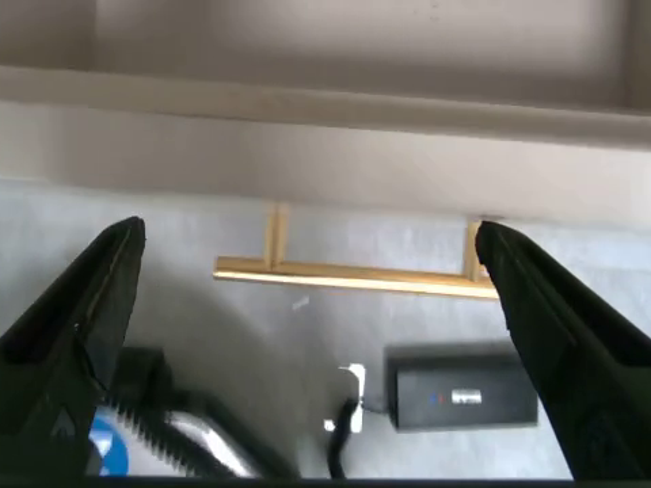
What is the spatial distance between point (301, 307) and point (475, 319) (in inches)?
9.99

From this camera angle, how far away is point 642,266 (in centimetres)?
66.2

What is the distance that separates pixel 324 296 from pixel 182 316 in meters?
0.21

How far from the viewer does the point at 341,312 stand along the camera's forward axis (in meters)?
0.65

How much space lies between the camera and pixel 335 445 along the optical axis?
26.48 inches

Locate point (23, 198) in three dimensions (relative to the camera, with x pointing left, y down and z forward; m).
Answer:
(0.446, -0.067, 0.613)

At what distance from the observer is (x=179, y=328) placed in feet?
2.08

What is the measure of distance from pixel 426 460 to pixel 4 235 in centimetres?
71.5

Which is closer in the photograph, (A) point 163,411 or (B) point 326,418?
(A) point 163,411

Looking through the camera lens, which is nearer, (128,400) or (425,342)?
(128,400)

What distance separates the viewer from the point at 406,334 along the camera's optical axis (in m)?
0.66

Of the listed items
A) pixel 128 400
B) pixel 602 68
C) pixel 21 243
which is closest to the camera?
pixel 602 68

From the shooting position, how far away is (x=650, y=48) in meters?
0.26

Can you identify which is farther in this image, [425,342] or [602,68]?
[425,342]

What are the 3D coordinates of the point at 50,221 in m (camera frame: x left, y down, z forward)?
(0.407, -0.033, 0.619)

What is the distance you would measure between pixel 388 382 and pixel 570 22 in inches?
20.17

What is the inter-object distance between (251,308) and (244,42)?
0.43 m

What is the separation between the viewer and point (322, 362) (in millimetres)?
657

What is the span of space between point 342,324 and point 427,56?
0.44 meters

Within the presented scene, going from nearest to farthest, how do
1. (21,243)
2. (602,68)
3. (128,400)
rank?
(602,68) → (128,400) → (21,243)

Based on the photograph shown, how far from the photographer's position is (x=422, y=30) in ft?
0.94

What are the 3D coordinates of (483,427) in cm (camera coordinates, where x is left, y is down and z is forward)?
(-22.7, 26.8, 67.2)

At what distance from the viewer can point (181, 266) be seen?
63.2 centimetres
